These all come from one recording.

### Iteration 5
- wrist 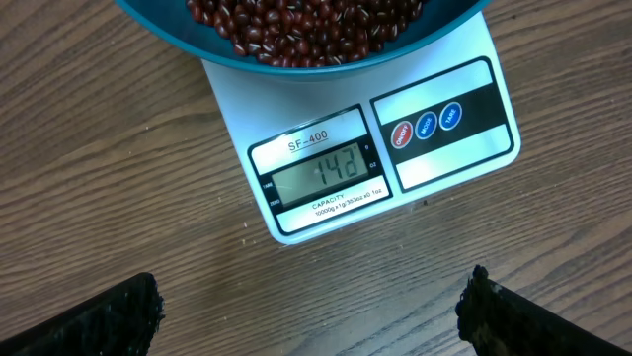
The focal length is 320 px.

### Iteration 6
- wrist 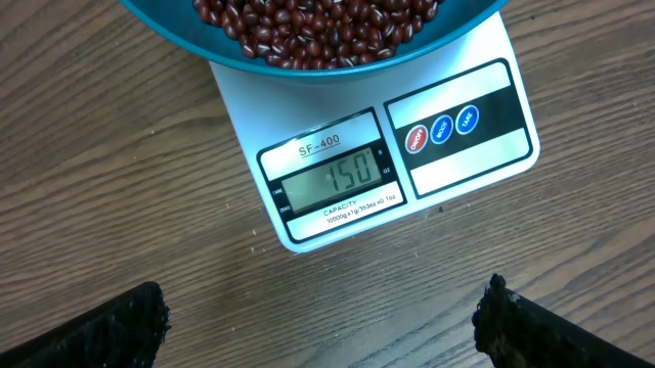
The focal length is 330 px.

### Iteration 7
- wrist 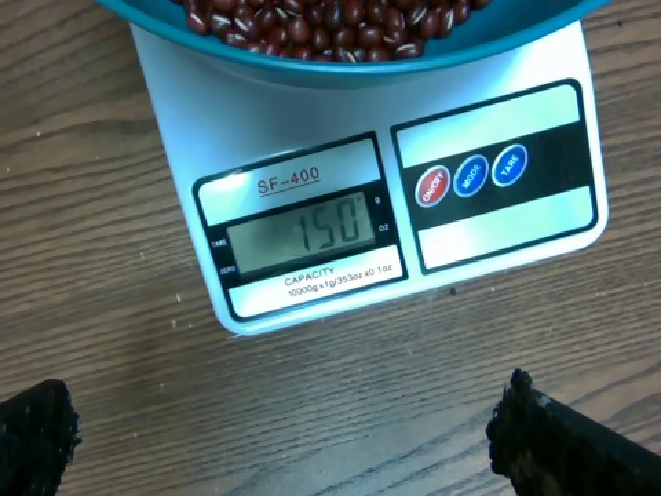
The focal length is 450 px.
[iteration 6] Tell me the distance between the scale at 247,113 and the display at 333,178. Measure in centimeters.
~5.8 cm
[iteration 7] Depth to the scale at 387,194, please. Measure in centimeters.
I'd estimate 16.5 cm.
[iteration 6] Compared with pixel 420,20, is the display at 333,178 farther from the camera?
yes
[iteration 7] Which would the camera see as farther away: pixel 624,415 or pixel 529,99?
Pixel 624,415 is further away.
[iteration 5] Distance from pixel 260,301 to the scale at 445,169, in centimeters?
The distance is about 13.9 cm.
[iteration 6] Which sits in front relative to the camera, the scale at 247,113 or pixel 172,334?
The scale at 247,113, I think.
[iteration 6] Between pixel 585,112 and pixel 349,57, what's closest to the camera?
Pixel 349,57 is closer to the camera.
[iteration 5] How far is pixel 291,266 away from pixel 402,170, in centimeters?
Roughly 9.0 cm.
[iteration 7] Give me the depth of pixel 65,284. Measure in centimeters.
Close to 17.6 cm.
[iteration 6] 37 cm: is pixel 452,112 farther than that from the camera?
no
